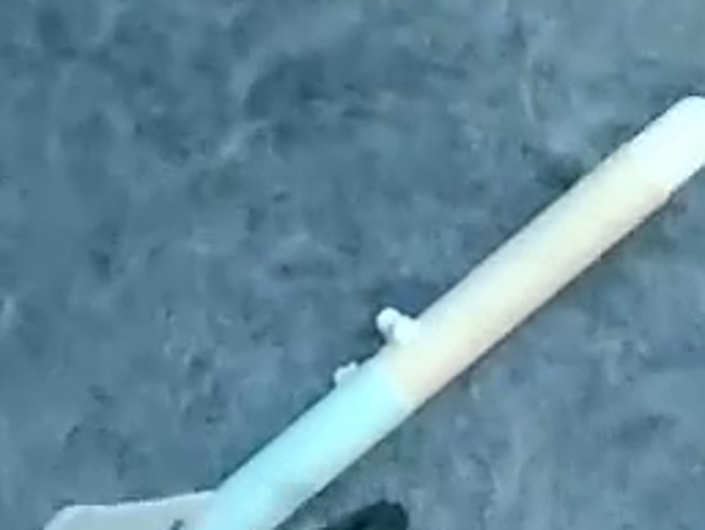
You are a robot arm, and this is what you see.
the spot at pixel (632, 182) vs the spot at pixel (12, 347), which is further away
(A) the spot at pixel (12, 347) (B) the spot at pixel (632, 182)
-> A
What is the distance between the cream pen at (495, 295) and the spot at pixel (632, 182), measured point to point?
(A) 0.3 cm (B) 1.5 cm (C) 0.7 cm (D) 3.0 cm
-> D
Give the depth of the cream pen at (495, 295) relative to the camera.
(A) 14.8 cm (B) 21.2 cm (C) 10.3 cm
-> B
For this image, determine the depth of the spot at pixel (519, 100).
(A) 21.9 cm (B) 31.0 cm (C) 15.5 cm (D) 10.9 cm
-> A
